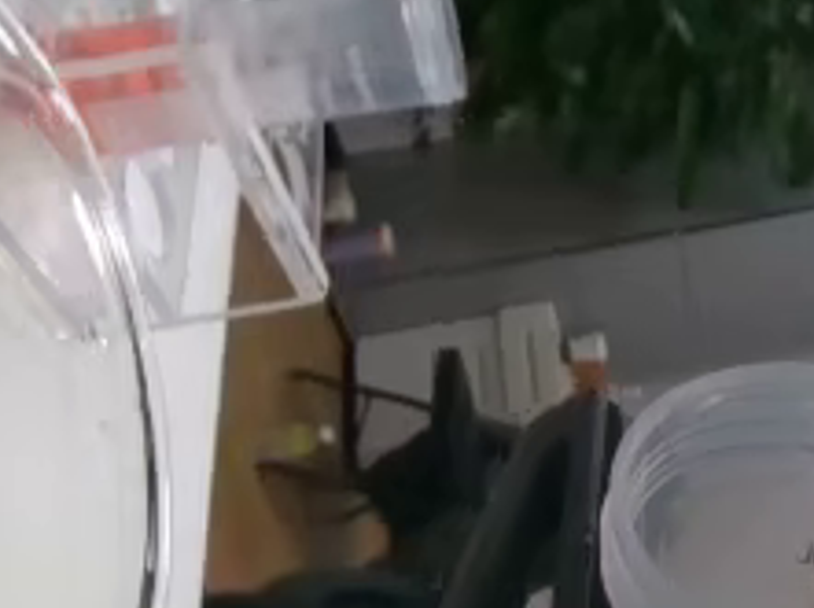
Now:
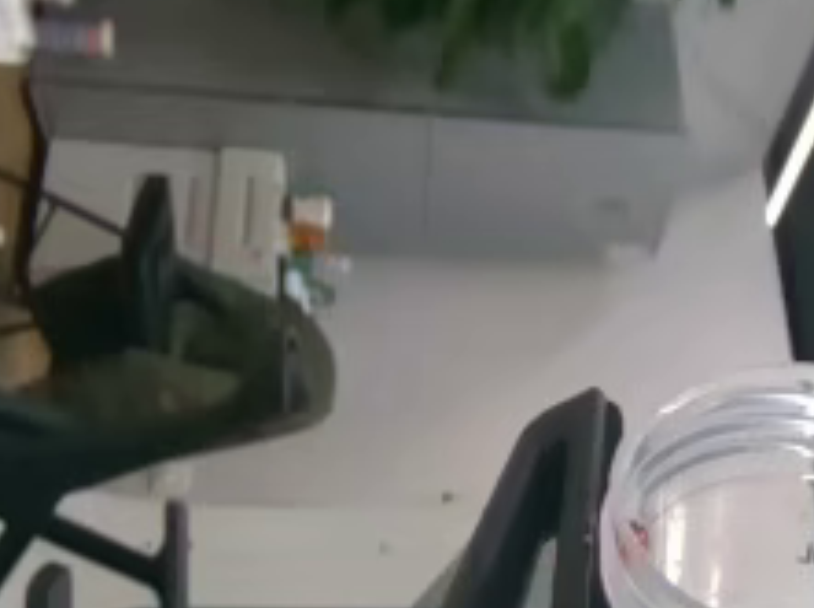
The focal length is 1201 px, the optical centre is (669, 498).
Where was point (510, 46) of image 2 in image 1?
[736, 151]
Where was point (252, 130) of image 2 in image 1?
[521, 289]
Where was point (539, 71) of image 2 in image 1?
[770, 166]
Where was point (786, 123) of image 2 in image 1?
out of view
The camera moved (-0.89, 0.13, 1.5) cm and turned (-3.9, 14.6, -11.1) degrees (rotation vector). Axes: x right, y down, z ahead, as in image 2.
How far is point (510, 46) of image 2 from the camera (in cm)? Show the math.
In image 1: (736, 151)
Lens distortion: small
Without the rotation = (736, 151) rotated by (3.9, -14.6, 11.1) degrees = (503, 46)
Shift in x = 503 − 510 = -7 px, too small to triangulate
Estimated depth ≈ 313.0 cm
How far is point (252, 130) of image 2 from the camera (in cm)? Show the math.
In image 1: (521, 289)
Lens distortion: small
Without the rotation = (521, 289) rotated by (3.9, -14.6, 11.1) degrees = (246, 130)
Shift in x = 246 − 252 = -6 px, too small to triangulate
Estimated depth ≈ 307.9 cm
